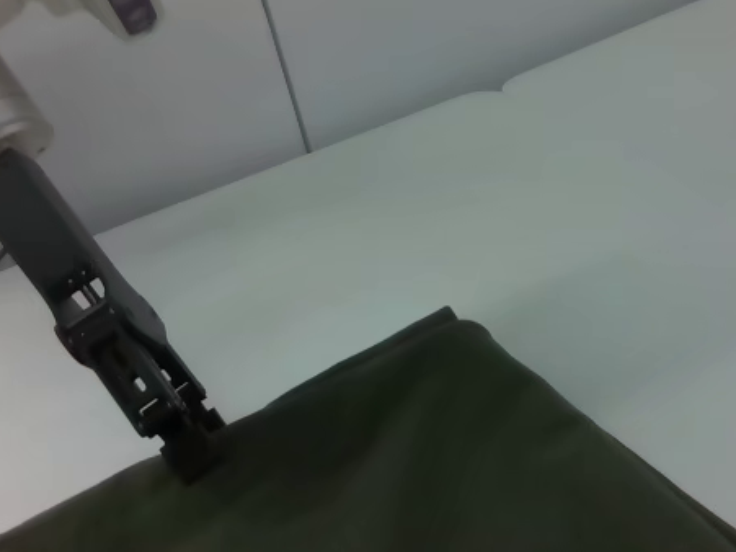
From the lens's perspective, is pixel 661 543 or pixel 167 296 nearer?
pixel 661 543

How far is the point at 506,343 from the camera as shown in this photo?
480mm

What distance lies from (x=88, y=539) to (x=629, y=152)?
410mm

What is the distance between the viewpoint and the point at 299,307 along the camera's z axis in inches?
22.45

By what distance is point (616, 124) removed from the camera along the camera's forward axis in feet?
2.249

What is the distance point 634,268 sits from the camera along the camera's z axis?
51.2cm

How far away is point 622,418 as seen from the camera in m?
0.406

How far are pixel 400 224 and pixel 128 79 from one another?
24.3 cm

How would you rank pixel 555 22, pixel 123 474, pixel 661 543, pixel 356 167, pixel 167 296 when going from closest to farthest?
1. pixel 661 543
2. pixel 123 474
3. pixel 167 296
4. pixel 356 167
5. pixel 555 22

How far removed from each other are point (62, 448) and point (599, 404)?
10.52 inches

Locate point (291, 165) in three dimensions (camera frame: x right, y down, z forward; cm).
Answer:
(-5.9, -8.6, 77.7)

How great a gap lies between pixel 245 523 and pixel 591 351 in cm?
17.6

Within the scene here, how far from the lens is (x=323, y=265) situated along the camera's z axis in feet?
2.006

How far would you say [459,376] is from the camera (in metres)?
0.449

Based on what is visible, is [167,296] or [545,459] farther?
[167,296]

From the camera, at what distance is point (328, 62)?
0.787 metres

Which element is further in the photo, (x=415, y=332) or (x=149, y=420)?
(x=415, y=332)

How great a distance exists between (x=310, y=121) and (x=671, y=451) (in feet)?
1.598

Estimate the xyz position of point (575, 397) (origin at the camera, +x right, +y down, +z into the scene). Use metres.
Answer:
(0.091, 0.053, 0.428)

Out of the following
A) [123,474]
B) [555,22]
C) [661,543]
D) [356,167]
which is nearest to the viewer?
[661,543]

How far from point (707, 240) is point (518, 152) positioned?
0.198 m

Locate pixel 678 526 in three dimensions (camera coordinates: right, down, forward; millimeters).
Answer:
(111, 90, 348)

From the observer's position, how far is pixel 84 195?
2.475 feet
